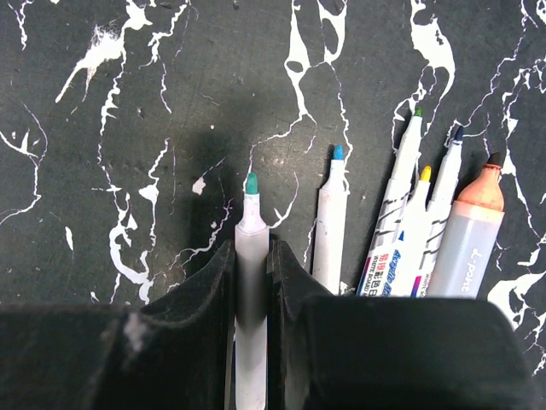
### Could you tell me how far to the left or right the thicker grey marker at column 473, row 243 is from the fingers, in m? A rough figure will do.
right 0.10

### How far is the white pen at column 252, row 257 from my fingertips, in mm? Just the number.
16

